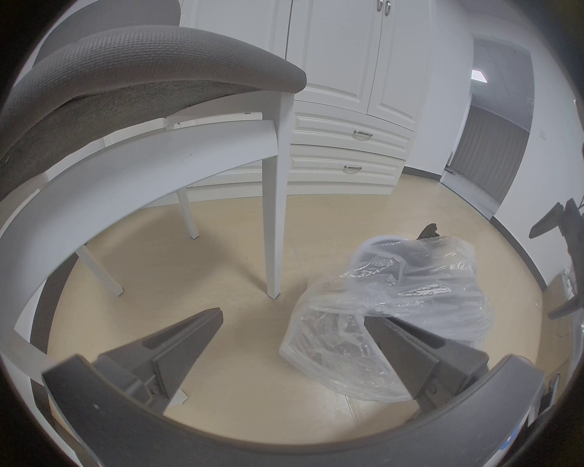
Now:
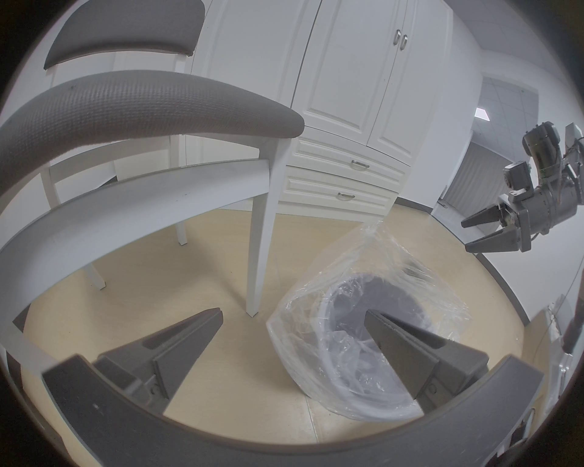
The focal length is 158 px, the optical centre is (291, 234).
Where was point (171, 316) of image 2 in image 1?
[192, 310]
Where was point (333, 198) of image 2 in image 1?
[340, 172]
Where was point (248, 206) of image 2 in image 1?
[256, 190]
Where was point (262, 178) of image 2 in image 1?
[269, 139]
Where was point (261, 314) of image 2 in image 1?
[283, 295]
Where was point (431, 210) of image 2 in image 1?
[439, 177]
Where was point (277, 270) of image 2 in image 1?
[293, 250]
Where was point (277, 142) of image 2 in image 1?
[280, 100]
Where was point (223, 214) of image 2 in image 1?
[230, 203]
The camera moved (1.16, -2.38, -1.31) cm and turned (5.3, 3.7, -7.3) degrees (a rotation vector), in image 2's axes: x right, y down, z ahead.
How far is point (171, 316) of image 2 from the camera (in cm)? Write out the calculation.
Match in image 1: (192, 310)
Lens distortion: too large to triangulate
Depth: about 31.4 cm
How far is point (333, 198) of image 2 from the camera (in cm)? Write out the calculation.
Match in image 1: (340, 172)
Lens distortion: small
Corrected for the turn = (340, 172) rotated by (-5.3, -3.7, 7.3) degrees = (334, 195)
Disparity in y = 195 - 198 = -3 px, too small to triangulate
Depth: about 82.9 cm
